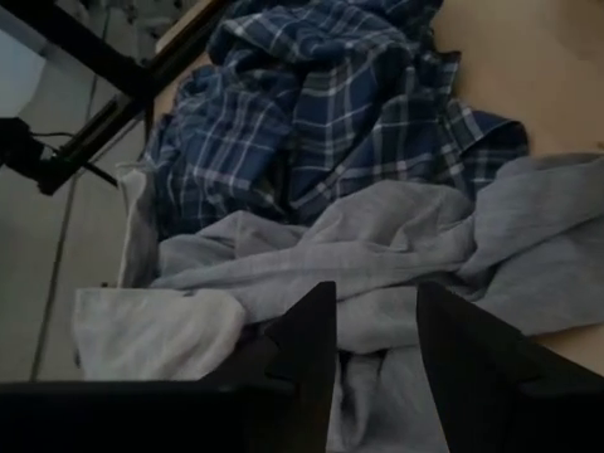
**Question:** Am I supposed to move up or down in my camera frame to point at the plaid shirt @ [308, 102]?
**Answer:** Up.

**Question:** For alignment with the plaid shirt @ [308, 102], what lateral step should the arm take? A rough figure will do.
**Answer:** Left: 3cm.

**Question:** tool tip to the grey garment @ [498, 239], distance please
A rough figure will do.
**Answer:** 10cm.

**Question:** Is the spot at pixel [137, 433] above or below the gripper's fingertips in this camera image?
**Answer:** Below.

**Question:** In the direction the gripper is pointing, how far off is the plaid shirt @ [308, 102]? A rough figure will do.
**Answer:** 22cm.

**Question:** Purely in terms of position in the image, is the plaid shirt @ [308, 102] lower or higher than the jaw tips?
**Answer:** Higher.

